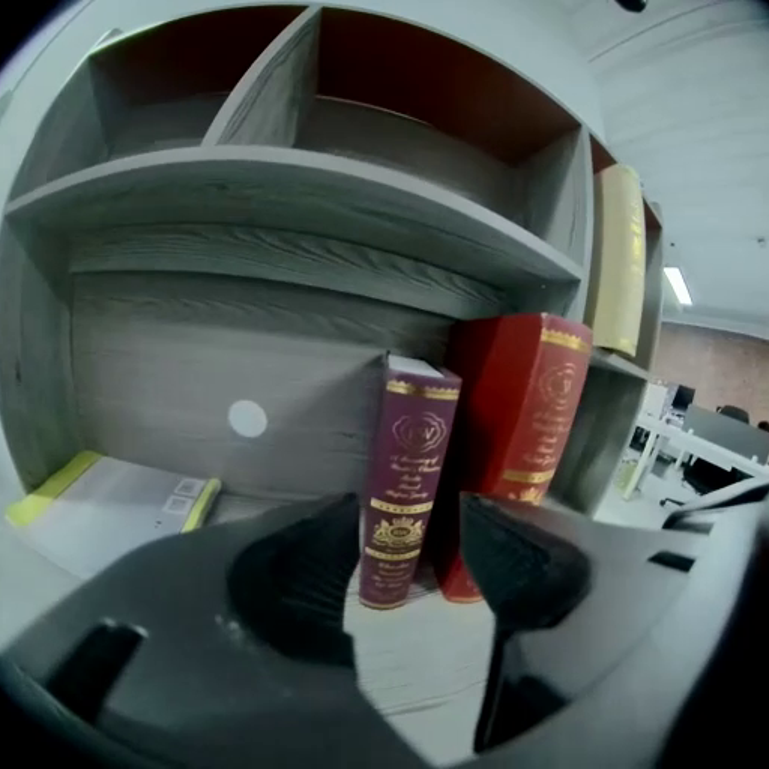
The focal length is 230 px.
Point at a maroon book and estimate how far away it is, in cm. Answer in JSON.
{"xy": [421, 397], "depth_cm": 12.1}
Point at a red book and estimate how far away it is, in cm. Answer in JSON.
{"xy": [524, 367], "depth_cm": 14.0}
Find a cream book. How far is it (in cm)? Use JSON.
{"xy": [615, 305], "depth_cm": 17.8}
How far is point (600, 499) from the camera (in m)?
0.33
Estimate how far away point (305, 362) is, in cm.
24.5
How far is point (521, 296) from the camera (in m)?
0.25
